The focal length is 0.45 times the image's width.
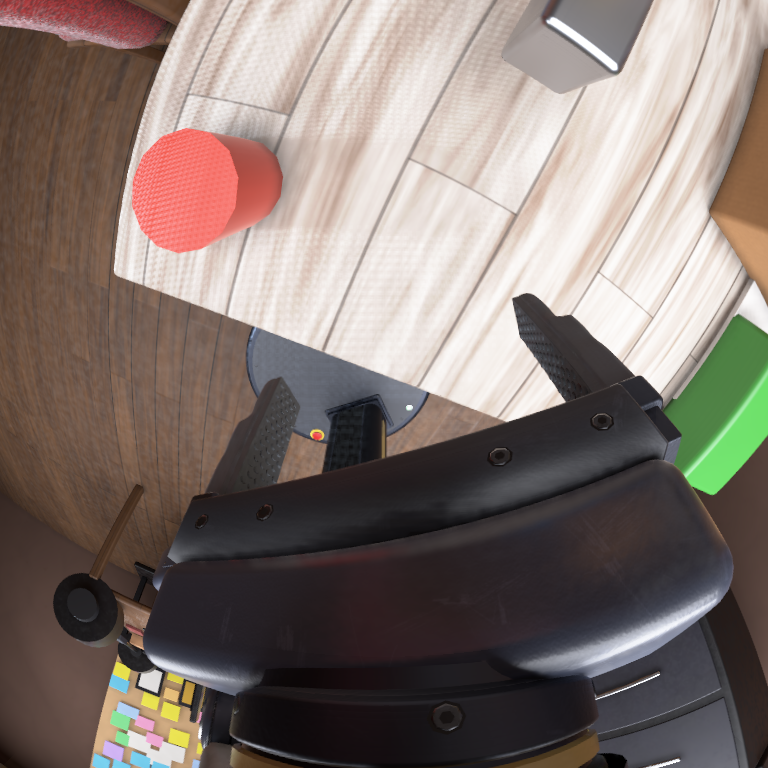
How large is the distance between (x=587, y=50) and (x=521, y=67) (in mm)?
76

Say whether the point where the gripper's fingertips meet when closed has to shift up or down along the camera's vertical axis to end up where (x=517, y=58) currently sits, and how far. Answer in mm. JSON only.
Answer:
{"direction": "up", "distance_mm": 218}

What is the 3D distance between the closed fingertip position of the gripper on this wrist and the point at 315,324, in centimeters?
29.8

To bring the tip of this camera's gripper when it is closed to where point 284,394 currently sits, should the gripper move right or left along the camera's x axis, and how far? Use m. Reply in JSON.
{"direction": "left", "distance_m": 0.053}

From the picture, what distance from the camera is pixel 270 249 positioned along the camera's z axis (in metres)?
0.376

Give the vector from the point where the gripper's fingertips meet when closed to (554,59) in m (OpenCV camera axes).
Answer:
(0.103, -0.195, -0.022)

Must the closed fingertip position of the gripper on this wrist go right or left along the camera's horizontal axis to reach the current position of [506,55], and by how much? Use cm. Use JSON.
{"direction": "right", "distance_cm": 8.3}

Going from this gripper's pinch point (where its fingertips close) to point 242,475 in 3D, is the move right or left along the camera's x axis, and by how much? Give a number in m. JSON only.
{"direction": "left", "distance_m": 0.055}

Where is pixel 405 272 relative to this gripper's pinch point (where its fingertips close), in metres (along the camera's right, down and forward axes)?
(0.019, -0.118, 0.238)

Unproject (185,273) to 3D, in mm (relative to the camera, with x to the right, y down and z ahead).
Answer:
(-259, -144, 387)

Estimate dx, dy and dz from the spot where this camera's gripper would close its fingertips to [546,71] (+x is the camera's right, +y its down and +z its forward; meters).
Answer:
(0.108, -0.207, -0.001)

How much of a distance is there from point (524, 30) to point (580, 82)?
5.3 cm

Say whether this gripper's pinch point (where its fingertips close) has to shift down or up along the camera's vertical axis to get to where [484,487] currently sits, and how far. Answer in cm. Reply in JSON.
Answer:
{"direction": "down", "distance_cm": 3.0}

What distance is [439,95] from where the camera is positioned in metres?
0.277

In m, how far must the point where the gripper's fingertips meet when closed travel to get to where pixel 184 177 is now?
0.237

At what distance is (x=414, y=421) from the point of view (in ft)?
4.749

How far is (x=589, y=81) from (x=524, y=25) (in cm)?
5.6

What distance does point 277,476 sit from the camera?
0.131 meters

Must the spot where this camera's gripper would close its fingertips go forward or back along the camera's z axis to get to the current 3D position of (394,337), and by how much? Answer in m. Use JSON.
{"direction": "forward", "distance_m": 0.286}

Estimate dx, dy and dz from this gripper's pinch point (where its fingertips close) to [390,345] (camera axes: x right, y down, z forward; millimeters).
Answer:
(2, -37, 292)
